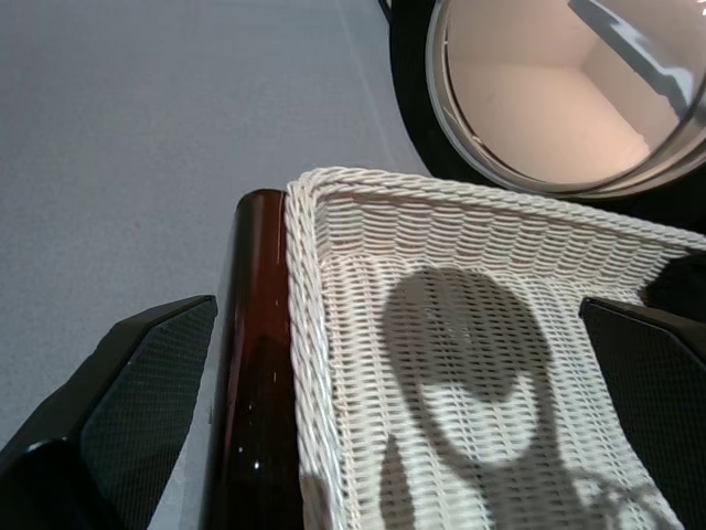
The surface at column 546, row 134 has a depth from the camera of 16.3 in.
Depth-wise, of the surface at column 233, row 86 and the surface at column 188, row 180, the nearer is the surface at column 188, row 180.
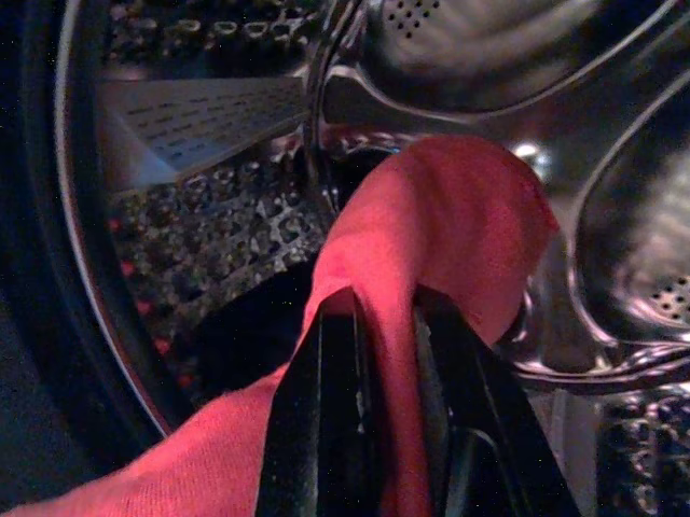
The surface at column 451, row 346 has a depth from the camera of 3.3 in.
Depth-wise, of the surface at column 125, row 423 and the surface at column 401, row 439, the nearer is the surface at column 401, row 439.
